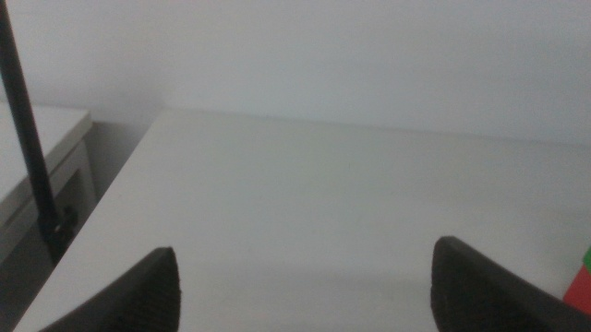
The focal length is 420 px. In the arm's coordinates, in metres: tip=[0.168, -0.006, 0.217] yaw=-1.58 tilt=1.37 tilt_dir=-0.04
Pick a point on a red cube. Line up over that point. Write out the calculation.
Red cube: pixel (583, 294)
Going straight down, the gripper lands: below the image
Gap right in the image ≈ 0.253 m
Gap up in the image ≈ 0.148 m
Image right, in the arm's axes = (cos(yaw), sin(yaw)) = (cos(-1.58), sin(-1.58)) = (-0.009, -1.000)
Image up, in the arm's axes = (-sin(yaw), cos(yaw)) = (1.000, -0.009)
Move = gap right × image right + gap up × image up = 0.253 × (-0.009, -1.000) + 0.148 × (1.000, -0.009) = (0.146, -0.254) m
New position = tip + move = (0.168, -0.006) + (0.146, -0.254) = (0.314, -0.260) m
Distance to move = √(0.146² + (-0.254)²) = 0.293 m
Lined up before moving (within 0.02 m)? 0.293 ≥ 0.02, so no
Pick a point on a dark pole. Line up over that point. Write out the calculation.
Dark pole: pixel (26, 138)
Going straight down, the gripper lands: below the image
Gap right in the image ≈ -0.256 m
Gap up in the image ≈ 0.285 m
Image right, in the arm's axes = (cos(yaw), sin(yaw)) = (cos(-1.58), sin(-1.58)) = (-0.009, -1.000)
Image up, in the arm's axes = (-sin(yaw), cos(yaw)) = (1.000, -0.009)
Move = gap right × image right + gap up × image up = -0.256 × (-0.009, -1.000) + 0.285 × (1.000, -0.009) = (0.287, 0.253) m
New position = tip + move = (0.168, -0.006) + (0.287, 0.253) = (0.455, 0.247) m
Distance to move = √(0.287² + 0.253²) = 0.383 m
Lined up before moving (within 0.02 m)? 0.383 ≥ 0.02, so no
